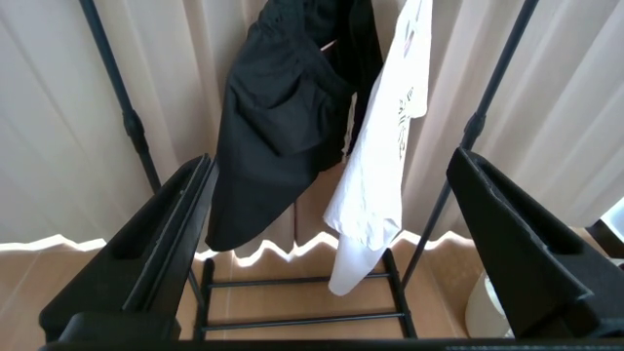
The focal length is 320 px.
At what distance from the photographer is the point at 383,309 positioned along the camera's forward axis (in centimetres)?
118.8

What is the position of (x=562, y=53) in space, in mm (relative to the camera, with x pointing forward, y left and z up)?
(782, -630, 302)

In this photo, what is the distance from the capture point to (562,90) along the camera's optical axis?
867mm

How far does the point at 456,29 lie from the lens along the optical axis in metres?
0.712

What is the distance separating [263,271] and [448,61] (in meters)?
0.999

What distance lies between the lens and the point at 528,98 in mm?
881

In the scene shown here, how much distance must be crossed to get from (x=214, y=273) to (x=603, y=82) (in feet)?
4.648

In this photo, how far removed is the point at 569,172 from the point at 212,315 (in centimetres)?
140.8

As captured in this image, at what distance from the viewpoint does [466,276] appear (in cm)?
129.3

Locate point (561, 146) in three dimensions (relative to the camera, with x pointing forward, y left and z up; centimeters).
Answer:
(103.3, -83.0, 9.0)

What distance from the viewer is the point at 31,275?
1.268 m

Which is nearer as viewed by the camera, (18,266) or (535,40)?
(535,40)

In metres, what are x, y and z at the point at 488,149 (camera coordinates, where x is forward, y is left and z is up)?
(1.015, -0.579, 0.079)

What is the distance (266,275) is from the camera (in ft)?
4.201

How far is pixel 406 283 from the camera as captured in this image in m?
1.142

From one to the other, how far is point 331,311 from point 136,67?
1.008m

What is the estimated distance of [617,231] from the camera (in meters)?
1.326

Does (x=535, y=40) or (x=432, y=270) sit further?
(x=432, y=270)

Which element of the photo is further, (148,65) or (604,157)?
(604,157)

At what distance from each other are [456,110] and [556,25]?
0.280m

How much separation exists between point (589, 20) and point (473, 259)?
3.150ft
